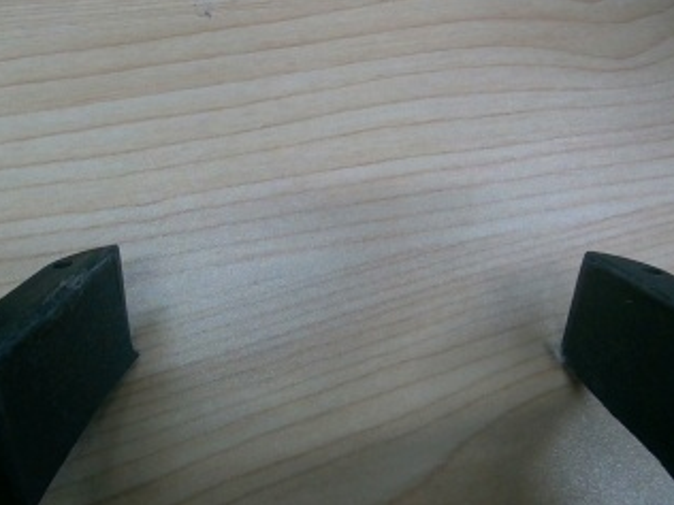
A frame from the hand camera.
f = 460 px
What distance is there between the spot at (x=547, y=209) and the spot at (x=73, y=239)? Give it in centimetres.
Approx. 11.4 cm

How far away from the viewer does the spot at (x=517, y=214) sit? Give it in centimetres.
Approx. 11.6 cm

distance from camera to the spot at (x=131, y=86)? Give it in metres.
Approx. 0.125 m

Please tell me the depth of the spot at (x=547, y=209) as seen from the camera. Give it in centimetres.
Approx. 11.7 cm

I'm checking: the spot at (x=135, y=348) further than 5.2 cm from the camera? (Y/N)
Y

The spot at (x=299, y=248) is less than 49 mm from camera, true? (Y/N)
N

